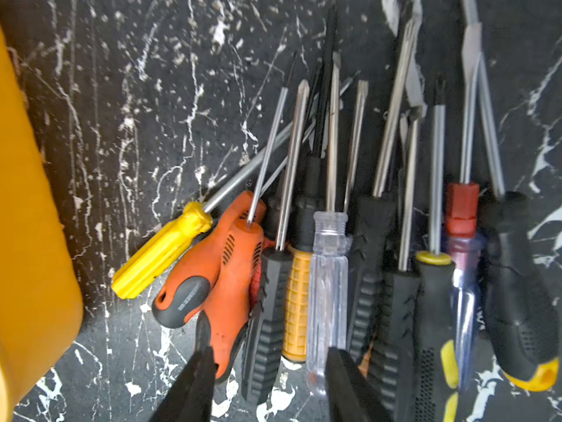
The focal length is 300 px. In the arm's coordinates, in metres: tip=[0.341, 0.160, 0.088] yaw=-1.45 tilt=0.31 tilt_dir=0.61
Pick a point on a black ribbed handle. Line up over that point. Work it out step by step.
Black ribbed handle: pixel (266, 316)
Going straight down, the gripper lands at: (288, 290)
Gap right in the picture ≈ -0.010 m
Gap up in the picture ≈ -0.011 m
Picture right, in the arm's axes = (cos(yaw), sin(yaw)) = (cos(-1.45), sin(-1.45)) = (0.121, -0.993)
Picture up, in the arm's axes = (-sin(yaw), cos(yaw)) = (0.993, 0.121)
Move = gap right · picture right + gap up · picture up = -0.010 · (0.121, -0.993) + (-0.011) · (0.993, 0.121) = (-0.012, 0.009) m
New position = tip + move = (0.341, 0.160) + (-0.012, 0.009) = (0.329, 0.169) m
Distance to move = √((-0.012)² + 0.009²) = 0.015 m
Lined up before moving (within 0.02 m)? 0.015 < 0.02, so yes
